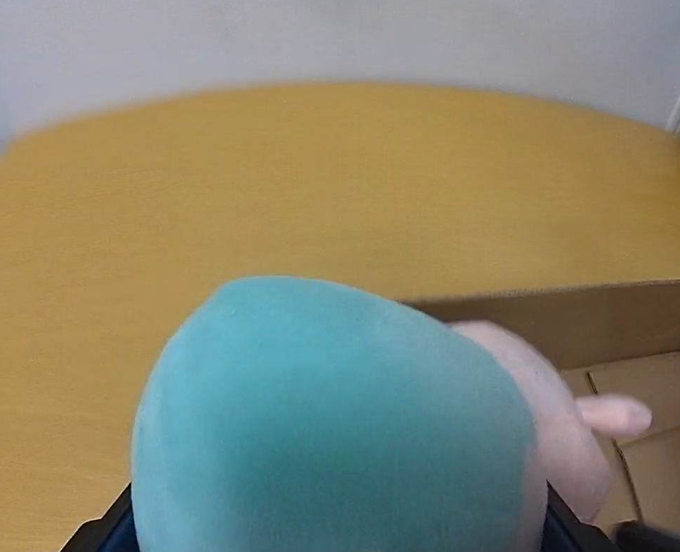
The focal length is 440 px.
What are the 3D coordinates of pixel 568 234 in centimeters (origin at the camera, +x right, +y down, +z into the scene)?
(23.0, -5.0, 39.8)

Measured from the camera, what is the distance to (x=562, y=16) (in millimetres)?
576

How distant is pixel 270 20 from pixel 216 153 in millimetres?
266

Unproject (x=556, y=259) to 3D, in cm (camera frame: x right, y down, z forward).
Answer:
(19.9, -2.1, 36.8)

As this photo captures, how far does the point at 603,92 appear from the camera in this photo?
26.78 inches

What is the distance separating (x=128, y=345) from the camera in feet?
0.93

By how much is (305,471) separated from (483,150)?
50.2 centimetres

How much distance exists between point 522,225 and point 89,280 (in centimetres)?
39.9

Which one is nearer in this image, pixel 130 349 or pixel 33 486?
pixel 33 486

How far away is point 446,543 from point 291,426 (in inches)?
1.64

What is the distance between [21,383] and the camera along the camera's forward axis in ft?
0.83

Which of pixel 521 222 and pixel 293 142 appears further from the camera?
pixel 293 142

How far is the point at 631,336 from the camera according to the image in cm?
26.3

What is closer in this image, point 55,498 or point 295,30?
point 55,498

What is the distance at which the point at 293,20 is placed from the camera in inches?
22.56

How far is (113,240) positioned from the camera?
14.33 inches

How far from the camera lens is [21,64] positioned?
1.663 ft

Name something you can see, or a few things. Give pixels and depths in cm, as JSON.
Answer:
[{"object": "plush pig", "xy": [329, 455], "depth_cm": 7.8}]
